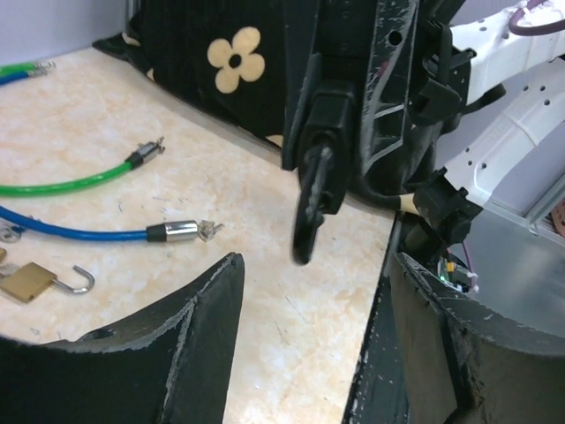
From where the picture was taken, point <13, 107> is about 0.61 metres away.
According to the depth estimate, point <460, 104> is 0.34 metres from the camera.
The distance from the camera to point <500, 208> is 0.80 metres.
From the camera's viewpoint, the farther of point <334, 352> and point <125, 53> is point <125, 53>.
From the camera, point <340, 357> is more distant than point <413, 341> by 0.34 metres.
